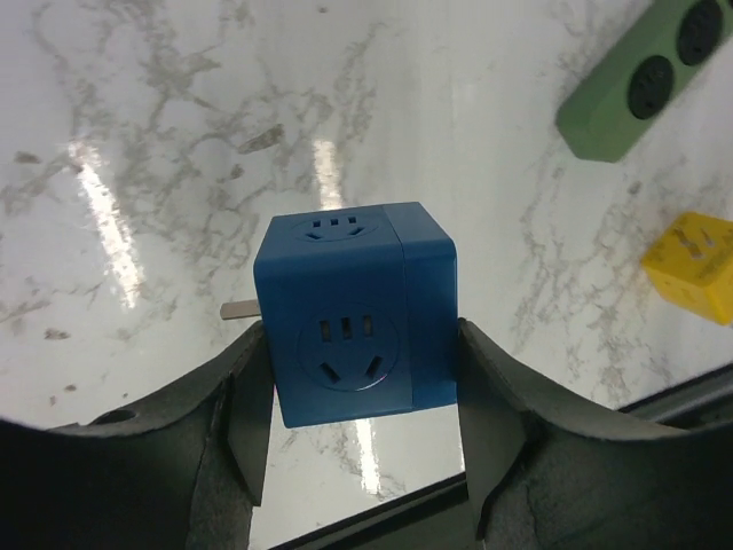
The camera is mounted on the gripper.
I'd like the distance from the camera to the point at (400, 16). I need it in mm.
The depth is 238 millimeters.
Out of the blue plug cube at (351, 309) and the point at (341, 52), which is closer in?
The closer one is the blue plug cube at (351, 309).
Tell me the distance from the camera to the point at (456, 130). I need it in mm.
It's roughly 273 millimeters from the lens.
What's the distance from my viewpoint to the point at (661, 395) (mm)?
The camera is 470 millimeters from the point at (661, 395).
